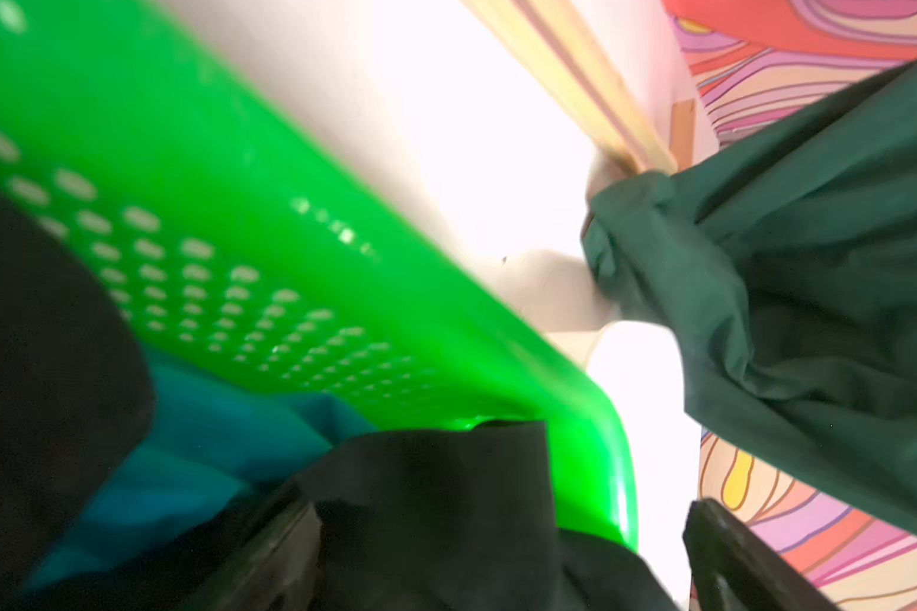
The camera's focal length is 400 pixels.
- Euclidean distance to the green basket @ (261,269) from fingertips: 0.073 m
